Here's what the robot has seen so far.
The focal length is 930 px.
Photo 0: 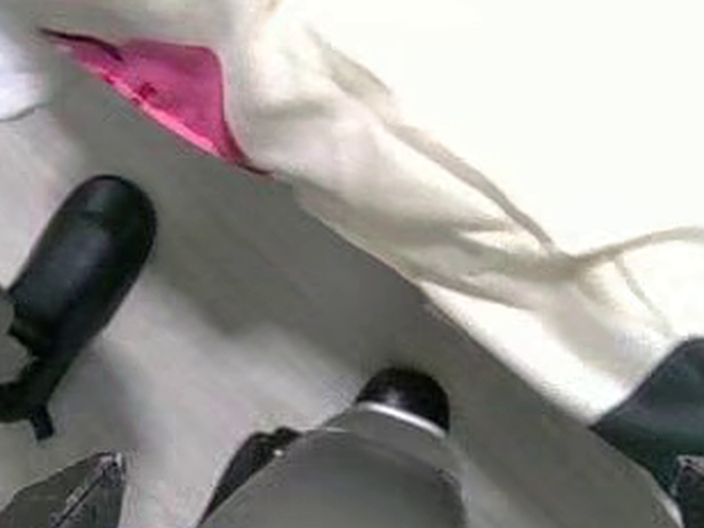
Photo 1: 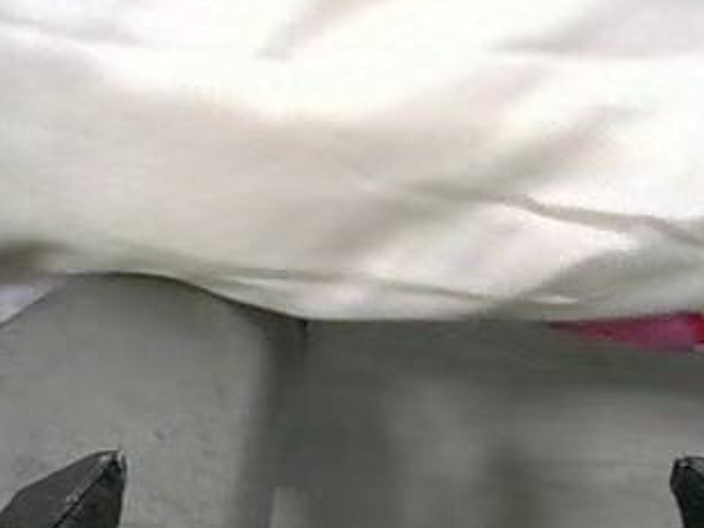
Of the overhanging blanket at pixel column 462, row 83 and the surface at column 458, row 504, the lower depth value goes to the overhanging blanket at pixel column 462, row 83.
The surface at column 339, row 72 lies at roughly 18.4 cm from the camera.
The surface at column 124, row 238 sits 20.1 cm from the camera.
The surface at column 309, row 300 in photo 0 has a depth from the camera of 64.4 cm.
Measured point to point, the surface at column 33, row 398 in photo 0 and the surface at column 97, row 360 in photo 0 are 6.6 cm apart.
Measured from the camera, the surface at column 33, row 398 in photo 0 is 60.5 cm away.
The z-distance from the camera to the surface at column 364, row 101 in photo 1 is 18.3 cm.
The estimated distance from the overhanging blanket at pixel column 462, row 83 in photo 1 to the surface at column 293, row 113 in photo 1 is 3.3 cm.
